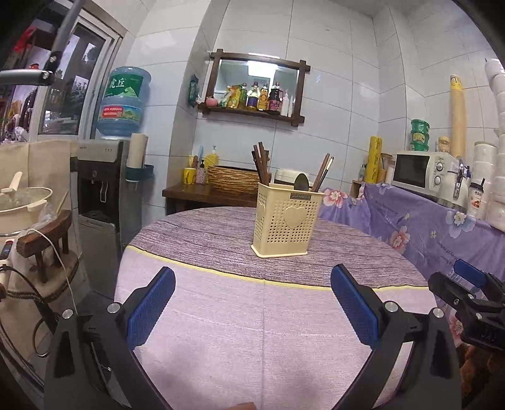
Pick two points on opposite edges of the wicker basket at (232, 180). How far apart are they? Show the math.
Actual size ≈ 13.9 cm
Edge pixels: (231, 193), (234, 167)
Size in pixels = √((234 − 231)² + (193 − 167)²) = 26 px
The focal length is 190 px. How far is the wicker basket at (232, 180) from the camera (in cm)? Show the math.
Depth = focal length × actual size ÷ size in pixels = 190 × 13.9 ÷ 26 = 101.6 cm
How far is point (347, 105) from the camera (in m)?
1.265
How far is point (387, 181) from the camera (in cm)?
109.2
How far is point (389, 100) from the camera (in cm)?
110.3
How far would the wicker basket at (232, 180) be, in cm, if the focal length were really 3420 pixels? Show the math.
Depth = focal length × actual size ÷ size in pixels = 3420 × 13.9 ÷ 26 = 1828.4 cm
